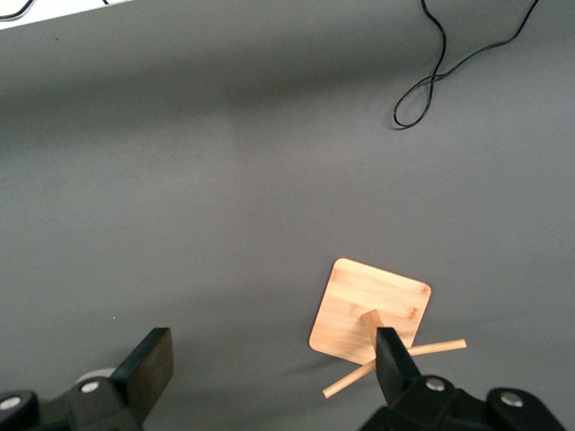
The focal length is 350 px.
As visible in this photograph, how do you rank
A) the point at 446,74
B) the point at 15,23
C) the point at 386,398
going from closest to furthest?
the point at 386,398
the point at 446,74
the point at 15,23

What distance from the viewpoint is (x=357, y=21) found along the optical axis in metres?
0.530

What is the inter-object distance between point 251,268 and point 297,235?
0.310 ft

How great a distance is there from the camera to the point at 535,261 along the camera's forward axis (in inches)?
21.61

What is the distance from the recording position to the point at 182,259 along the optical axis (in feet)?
1.907

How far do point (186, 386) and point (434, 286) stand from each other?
456mm

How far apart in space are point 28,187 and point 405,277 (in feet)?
2.127

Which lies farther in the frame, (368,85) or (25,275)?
(25,275)

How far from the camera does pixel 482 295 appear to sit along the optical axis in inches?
22.00

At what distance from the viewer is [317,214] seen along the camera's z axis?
22.08 inches

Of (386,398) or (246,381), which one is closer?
(386,398)

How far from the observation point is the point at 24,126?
1.887 ft

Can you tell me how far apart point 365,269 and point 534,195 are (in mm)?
288

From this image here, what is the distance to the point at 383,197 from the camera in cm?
55.3

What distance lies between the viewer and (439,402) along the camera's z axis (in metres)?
0.097

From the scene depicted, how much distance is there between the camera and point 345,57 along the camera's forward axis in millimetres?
536

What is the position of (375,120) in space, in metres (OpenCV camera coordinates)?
(0.134, -0.150, 0.542)

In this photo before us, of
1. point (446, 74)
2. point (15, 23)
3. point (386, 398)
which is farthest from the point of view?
point (15, 23)

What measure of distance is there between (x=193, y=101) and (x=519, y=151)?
518 mm

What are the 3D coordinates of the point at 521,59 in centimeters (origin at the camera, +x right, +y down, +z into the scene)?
(35.1, -23.9, 52.2)

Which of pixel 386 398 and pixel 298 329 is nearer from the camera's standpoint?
pixel 386 398

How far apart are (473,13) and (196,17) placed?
42.6cm

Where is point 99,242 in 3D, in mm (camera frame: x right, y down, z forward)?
(-324, 44, 587)
